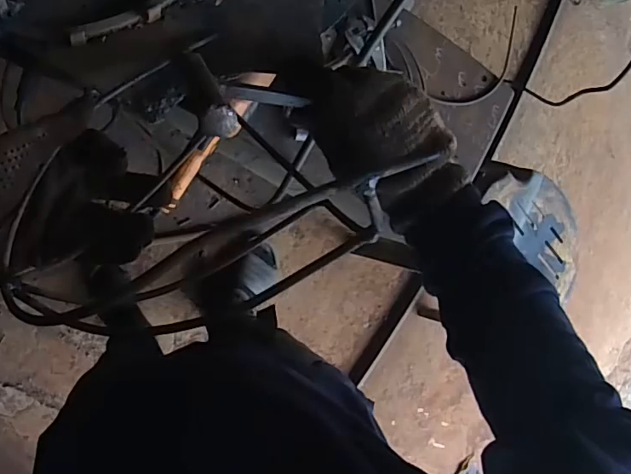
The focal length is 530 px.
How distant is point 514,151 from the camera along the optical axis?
1448 millimetres

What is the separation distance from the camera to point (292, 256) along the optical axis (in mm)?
1277

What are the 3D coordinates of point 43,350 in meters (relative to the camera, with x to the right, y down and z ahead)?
(-0.674, 0.275, 1.163)

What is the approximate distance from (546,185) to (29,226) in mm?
935

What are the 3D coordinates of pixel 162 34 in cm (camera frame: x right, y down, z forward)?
(-10.9, -16.4, 38.2)

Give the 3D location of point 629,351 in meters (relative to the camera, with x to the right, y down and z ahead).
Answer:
(1.412, 0.397, 1.965)

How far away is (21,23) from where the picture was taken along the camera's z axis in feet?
1.147

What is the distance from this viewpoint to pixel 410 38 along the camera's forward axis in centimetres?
76.6

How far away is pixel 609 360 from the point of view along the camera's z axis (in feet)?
6.150

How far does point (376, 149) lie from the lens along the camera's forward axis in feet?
1.200

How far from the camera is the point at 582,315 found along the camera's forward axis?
1.652 meters

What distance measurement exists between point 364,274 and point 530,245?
1.575 ft

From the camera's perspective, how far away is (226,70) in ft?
1.305

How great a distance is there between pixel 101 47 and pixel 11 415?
117.4 cm

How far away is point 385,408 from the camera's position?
4.591ft

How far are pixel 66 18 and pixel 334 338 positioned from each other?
3.553 ft
